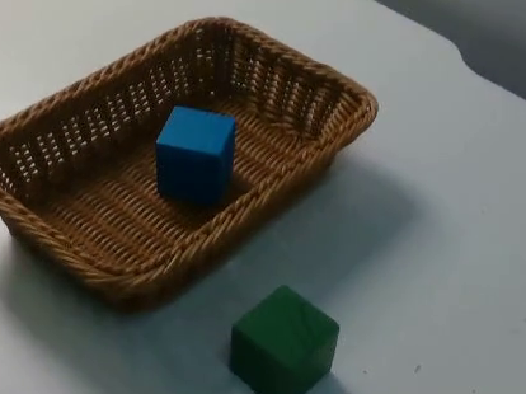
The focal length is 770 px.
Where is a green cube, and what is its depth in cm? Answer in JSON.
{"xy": [285, 346], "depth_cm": 47.8}
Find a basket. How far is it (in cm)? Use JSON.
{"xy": [51, 238], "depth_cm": 50.4}
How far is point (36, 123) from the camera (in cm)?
59.8
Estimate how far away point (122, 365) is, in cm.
52.6
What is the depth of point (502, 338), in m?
0.56
